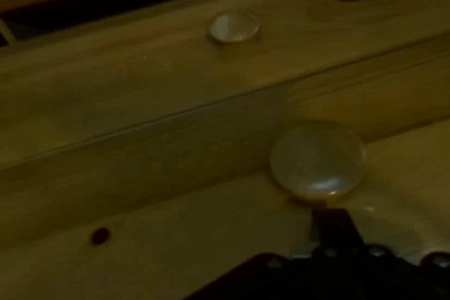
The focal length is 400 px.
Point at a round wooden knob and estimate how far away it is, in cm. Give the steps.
Position in the image: (234, 28)
Opposite edges: (210, 31), (258, 21)
Span in the image = √((258 - 210)² + (31 - 21)²) = 49 px
Real span ≈ 4.6 cm
Distance from the camera = focal length · real span / span in the image = 400 · 4.6 / 49 = 37.6 cm
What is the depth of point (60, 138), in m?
0.32
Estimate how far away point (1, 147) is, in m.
0.32
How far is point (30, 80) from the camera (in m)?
0.37
